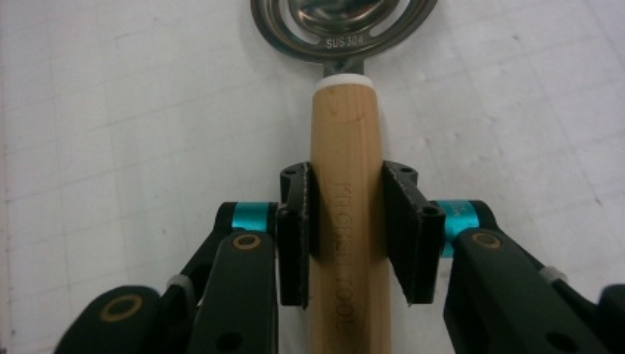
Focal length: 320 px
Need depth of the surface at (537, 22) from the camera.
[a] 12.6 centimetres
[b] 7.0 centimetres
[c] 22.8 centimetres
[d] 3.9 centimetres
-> [a]
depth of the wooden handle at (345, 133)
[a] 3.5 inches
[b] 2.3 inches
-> [a]
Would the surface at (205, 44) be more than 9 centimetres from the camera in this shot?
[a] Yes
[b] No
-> [a]
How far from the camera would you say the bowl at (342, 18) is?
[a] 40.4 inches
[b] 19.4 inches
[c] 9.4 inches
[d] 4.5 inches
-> [d]
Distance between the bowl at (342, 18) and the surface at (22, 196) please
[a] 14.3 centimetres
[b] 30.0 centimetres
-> [a]
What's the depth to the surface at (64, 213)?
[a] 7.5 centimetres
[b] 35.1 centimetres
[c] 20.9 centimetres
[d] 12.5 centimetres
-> [d]
